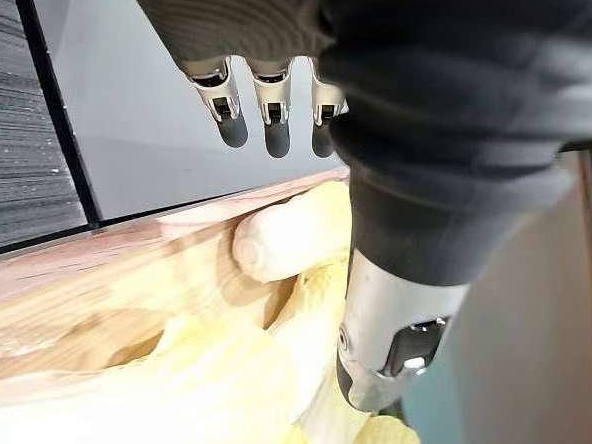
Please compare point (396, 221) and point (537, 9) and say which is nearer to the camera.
point (537, 9)

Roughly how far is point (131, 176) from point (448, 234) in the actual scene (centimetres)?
about 22 cm

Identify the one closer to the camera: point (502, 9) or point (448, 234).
point (502, 9)

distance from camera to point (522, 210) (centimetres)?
about 6 cm

